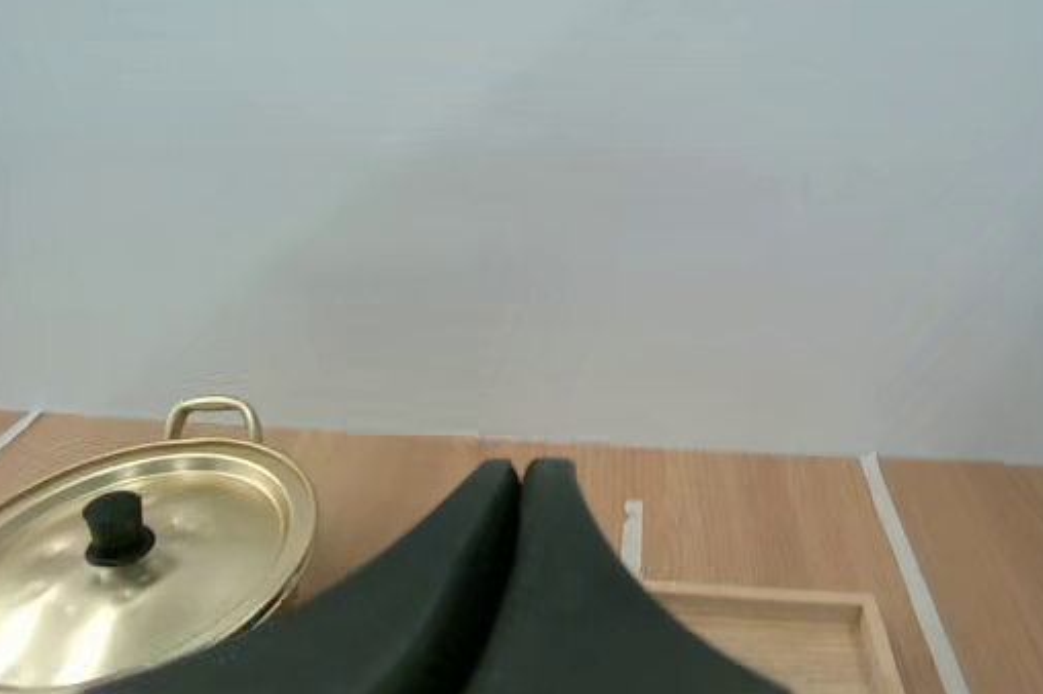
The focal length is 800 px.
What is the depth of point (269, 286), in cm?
53.3
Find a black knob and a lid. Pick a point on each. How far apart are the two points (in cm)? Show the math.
Black knob: pixel (113, 516), depth ≈ 35.4 cm
Lid: pixel (132, 559), depth ≈ 35.8 cm
Difference in the image plane ≈ 2.2 cm
Depth difference = 35.8 − 35.4 = 0.4 cm
Straight-line distance = √(difference in the image plane² + depth difference²) = √(2.2² + 0.4²) = 2.2 cm
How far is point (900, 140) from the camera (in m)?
0.468
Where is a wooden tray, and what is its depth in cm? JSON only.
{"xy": [818, 641], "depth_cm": 40.7}
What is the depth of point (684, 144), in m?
0.475
